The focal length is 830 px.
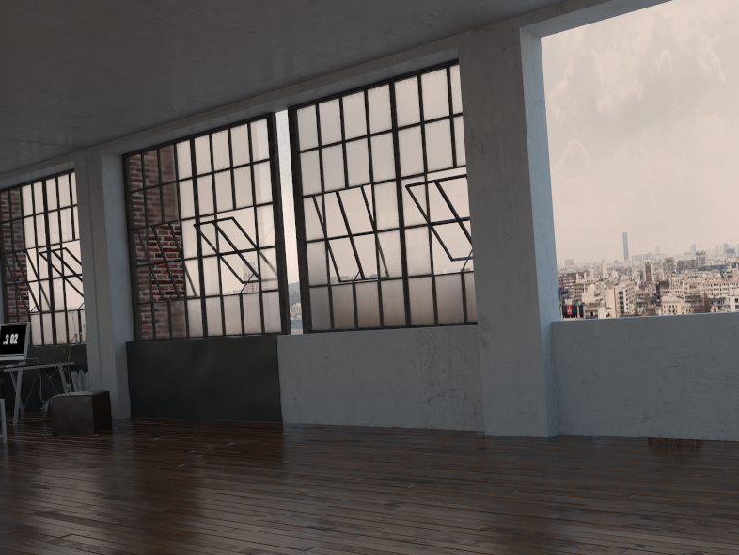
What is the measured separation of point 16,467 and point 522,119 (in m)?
4.93

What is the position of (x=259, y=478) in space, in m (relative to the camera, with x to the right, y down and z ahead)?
(-0.74, 1.35, 5.56)

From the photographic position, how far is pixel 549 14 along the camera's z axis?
6344mm

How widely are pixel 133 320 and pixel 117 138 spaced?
216 cm

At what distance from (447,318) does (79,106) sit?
13.7 ft

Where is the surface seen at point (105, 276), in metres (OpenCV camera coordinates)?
(-3.14, -0.01, 9.93)

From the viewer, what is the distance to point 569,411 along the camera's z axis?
6460 mm

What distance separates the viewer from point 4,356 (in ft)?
35.0

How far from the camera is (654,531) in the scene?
12.1ft

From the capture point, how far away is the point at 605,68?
34.3 meters

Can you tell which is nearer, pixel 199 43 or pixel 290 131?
pixel 199 43

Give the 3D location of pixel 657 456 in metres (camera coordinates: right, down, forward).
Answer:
(1.87, 1.16, 5.36)

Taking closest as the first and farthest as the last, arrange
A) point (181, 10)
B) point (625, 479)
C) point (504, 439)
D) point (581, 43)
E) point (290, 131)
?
point (625, 479), point (181, 10), point (504, 439), point (290, 131), point (581, 43)

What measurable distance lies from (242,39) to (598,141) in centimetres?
3024

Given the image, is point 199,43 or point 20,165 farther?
point 20,165

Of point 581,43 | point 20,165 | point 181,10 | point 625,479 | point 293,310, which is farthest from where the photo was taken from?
point 293,310

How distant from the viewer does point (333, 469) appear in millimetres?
5683

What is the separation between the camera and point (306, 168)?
834 centimetres

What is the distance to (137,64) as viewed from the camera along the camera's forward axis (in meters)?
7.05

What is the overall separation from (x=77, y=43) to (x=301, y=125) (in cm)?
250

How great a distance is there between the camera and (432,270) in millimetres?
7405

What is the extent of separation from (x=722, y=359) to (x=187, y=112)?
5.74 metres

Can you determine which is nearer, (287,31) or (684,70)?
(287,31)
